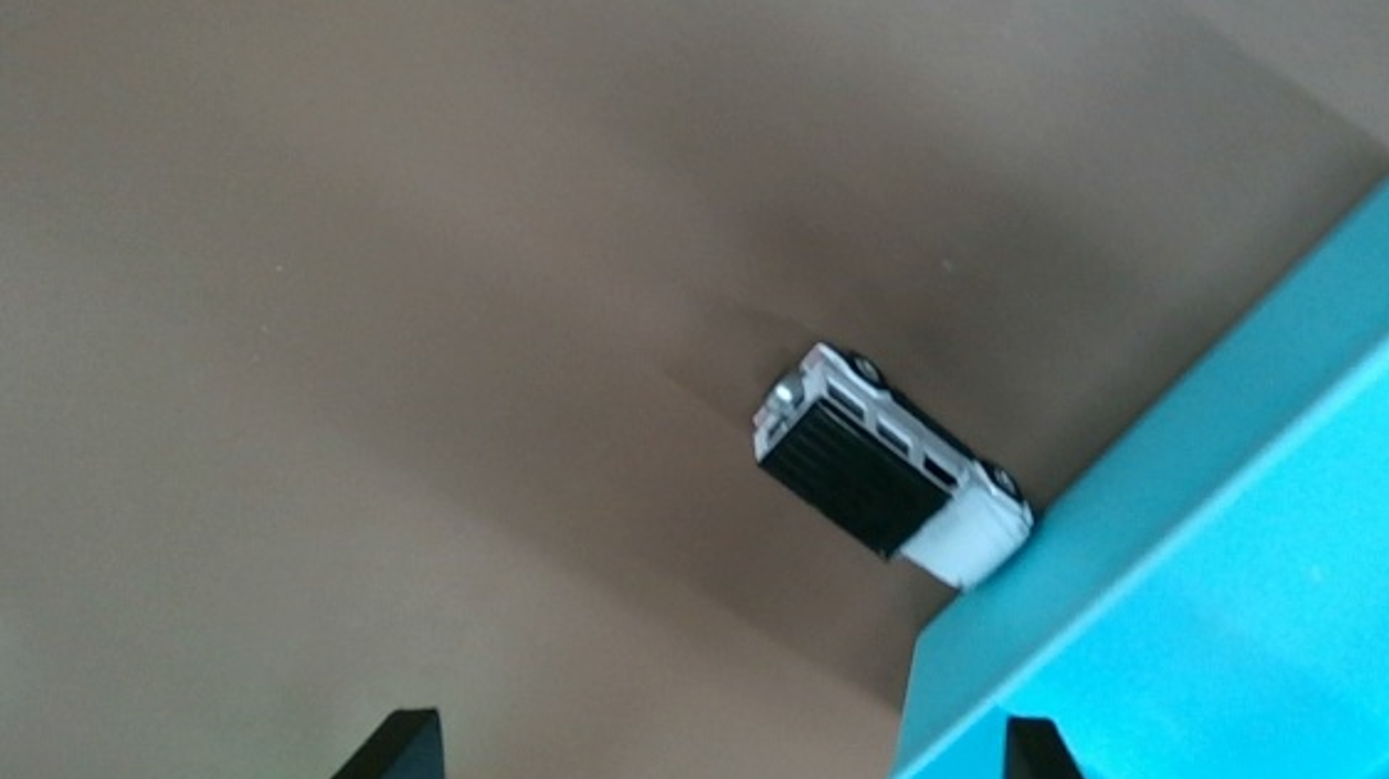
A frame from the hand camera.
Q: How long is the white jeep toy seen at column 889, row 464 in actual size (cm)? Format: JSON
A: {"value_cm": 12.7}
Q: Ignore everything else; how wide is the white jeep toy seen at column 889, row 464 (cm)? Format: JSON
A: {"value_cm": 5.9}
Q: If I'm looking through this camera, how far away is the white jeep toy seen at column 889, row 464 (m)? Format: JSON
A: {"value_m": 0.380}
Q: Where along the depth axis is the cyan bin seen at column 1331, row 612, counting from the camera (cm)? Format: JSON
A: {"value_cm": 43.4}
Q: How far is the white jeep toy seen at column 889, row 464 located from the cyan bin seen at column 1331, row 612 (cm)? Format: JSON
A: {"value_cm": 22.7}
